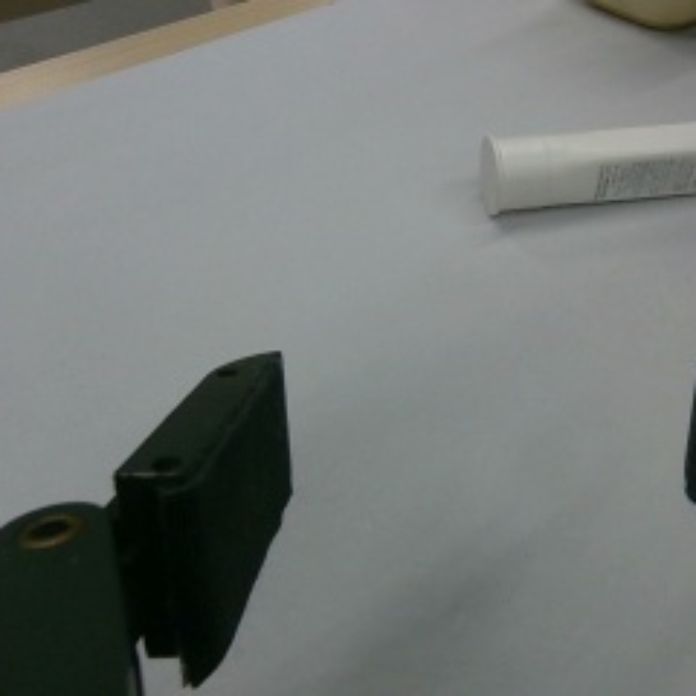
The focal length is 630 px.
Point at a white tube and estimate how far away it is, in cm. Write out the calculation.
Position in the image: (662, 160)
Opposite edges: (610, 131), (615, 198)
Apparent span = sqrt((615 - 610)^2 + (198 - 131)^2) = 67 px
True span ≈ 2.3 cm
Depth = focal length * true span / apparent span = 630 * 2.3 / 67 = 21.6 cm
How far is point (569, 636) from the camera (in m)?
0.13
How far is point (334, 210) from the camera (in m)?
0.23
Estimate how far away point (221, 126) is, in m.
0.28
